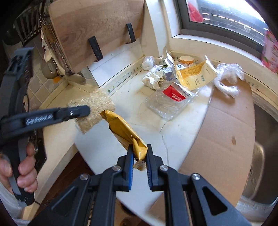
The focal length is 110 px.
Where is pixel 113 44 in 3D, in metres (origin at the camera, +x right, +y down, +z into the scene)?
(-0.081, -0.243, 0.276)

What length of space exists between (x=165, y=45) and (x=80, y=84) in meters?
0.440

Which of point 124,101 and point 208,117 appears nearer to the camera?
point 208,117

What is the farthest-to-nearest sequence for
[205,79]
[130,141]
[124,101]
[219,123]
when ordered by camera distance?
[124,101]
[205,79]
[219,123]
[130,141]

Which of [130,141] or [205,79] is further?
[205,79]

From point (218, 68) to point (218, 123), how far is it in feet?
0.631

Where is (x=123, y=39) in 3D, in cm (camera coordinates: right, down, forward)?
(-5.3, -27.8, 28.9)

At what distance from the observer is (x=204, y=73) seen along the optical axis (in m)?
0.247

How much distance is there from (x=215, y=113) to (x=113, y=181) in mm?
266

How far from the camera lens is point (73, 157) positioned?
0.310 m

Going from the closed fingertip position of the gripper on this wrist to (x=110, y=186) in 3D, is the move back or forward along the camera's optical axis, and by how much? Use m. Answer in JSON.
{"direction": "back", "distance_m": 0.070}

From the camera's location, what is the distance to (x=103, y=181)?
0.206 feet

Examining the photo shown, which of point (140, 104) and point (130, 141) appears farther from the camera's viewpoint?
point (140, 104)

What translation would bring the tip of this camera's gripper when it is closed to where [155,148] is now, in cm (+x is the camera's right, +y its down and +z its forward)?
(3.3, 2.6, 8.9)

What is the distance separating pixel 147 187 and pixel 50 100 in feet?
2.642

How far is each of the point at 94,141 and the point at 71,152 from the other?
0.112 metres

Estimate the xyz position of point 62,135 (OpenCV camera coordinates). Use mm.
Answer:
(-288, 62, 324)

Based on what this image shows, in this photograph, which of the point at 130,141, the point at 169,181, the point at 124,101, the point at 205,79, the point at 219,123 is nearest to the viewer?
the point at 169,181

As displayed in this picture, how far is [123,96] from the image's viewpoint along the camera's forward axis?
0.349 metres

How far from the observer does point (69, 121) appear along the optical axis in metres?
0.359

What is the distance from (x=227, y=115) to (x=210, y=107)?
0.052m

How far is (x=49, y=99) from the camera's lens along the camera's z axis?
1.798 feet

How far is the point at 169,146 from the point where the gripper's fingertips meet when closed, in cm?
10.7

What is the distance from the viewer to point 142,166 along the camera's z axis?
0.113 metres

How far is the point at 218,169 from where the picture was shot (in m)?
0.147

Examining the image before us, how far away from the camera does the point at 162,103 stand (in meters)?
0.284

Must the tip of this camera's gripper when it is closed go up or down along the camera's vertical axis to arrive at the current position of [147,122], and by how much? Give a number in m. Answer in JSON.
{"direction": "up", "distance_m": 0.028}
